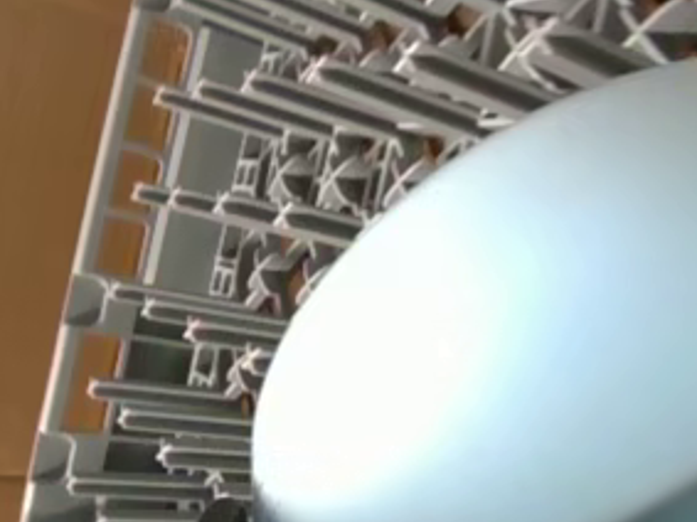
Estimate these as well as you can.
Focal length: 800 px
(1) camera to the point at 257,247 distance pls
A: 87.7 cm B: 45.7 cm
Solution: B
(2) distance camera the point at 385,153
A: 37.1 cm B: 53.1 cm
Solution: A
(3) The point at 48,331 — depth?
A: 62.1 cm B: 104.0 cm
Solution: A
